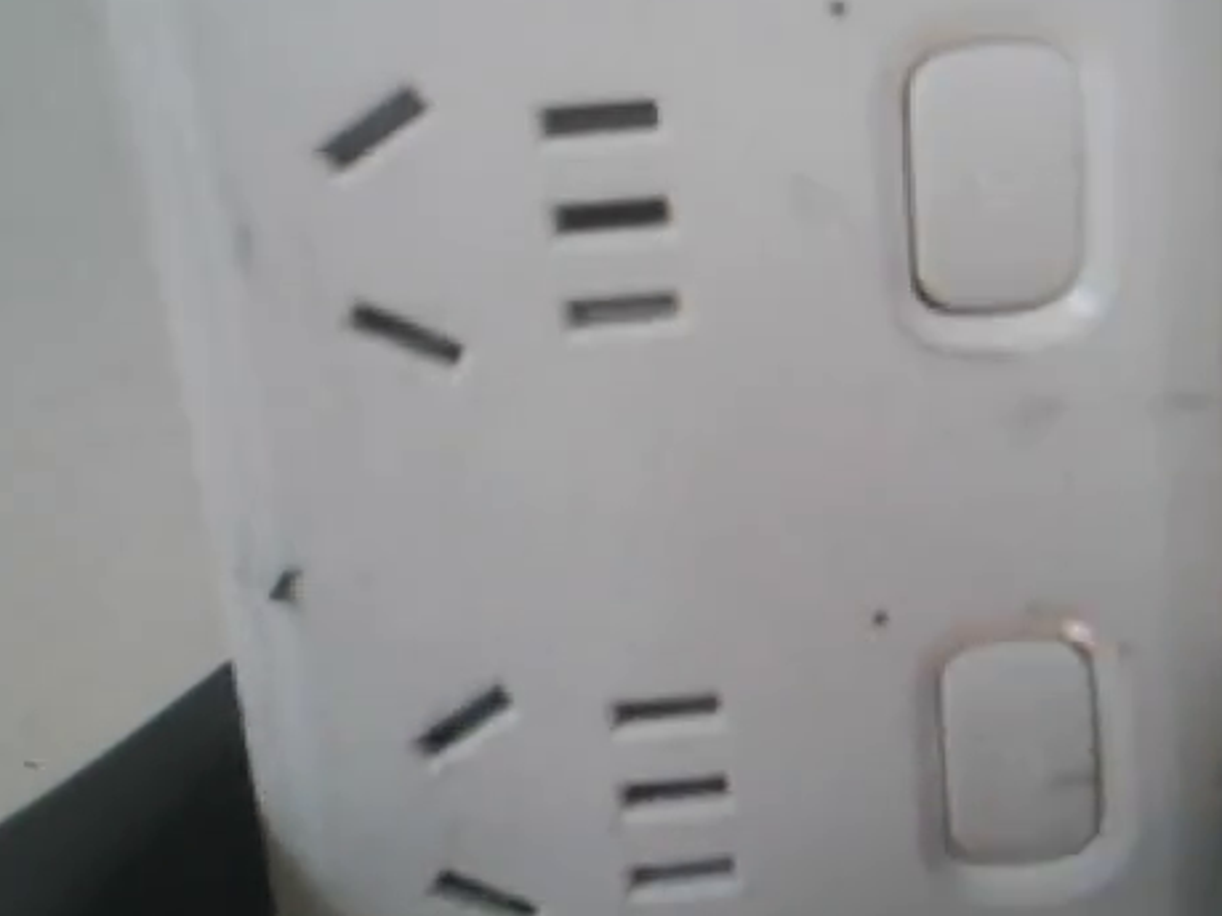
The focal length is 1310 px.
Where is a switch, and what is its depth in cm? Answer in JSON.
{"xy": [994, 107], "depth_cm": 7.5}
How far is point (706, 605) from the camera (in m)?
0.081
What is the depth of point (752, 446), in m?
0.079
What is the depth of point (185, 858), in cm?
8.1
